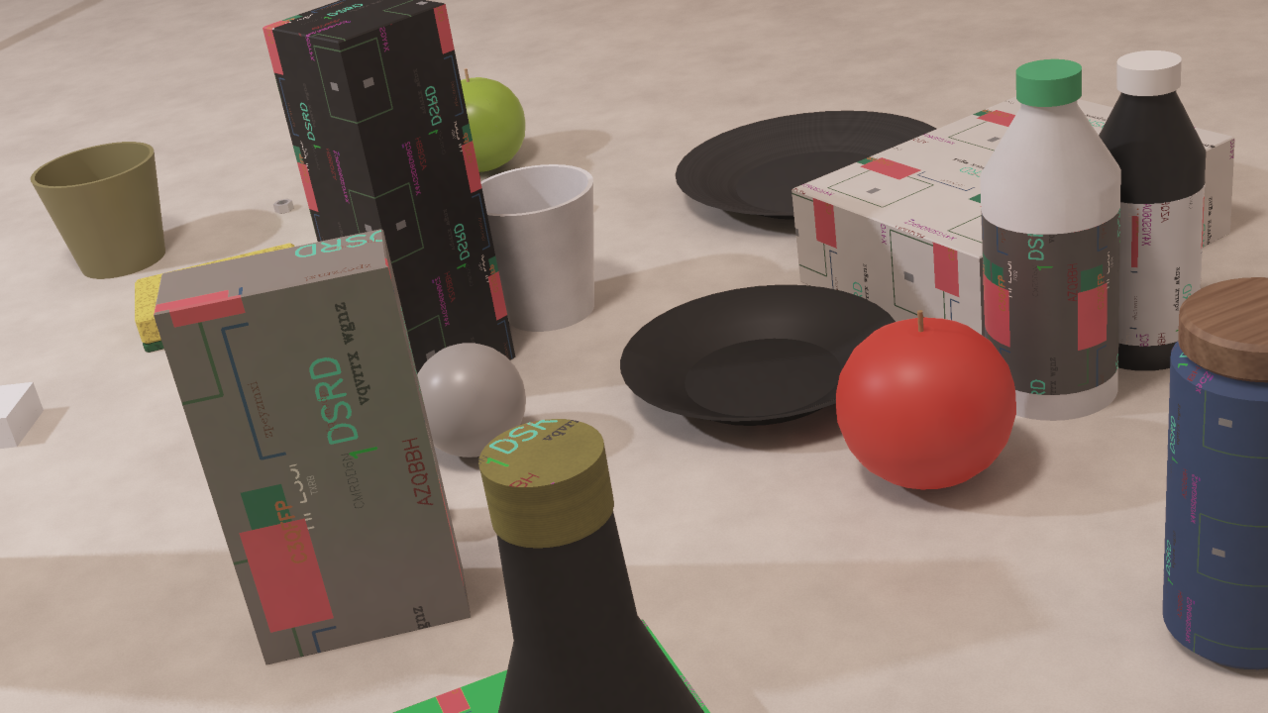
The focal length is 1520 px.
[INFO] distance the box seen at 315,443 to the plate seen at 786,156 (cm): 57.7
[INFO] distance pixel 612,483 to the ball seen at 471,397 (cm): 8.5
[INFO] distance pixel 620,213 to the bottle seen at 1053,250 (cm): 42.0
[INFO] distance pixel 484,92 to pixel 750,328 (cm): 37.8
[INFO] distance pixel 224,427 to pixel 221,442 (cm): 0.7
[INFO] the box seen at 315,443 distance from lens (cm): 63.5
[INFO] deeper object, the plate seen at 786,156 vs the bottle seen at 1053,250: plate
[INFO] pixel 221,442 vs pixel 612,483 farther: pixel 612,483
